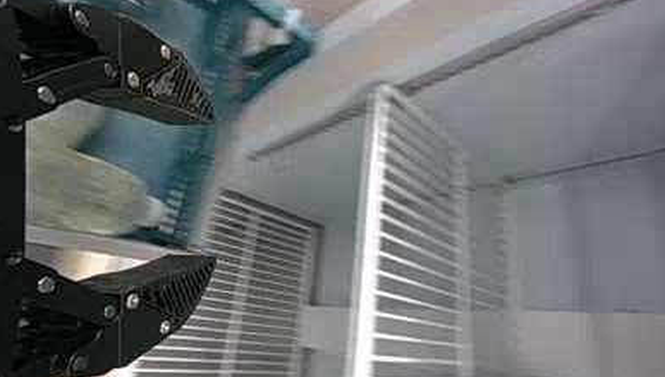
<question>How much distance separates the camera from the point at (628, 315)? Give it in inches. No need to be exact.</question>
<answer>It's 17 in away.</answer>
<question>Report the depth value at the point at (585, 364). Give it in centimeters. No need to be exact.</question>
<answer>The camera is 45 cm from the point at (585, 364).</answer>
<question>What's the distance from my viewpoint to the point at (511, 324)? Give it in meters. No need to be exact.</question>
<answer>Maybe 0.51 m.</answer>
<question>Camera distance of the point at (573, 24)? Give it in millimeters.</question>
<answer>The camera is 297 mm from the point at (573, 24).</answer>
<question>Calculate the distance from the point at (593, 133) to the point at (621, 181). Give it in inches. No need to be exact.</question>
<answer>Close to 5 in.</answer>
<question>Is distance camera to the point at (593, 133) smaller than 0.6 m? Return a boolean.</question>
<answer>true</answer>
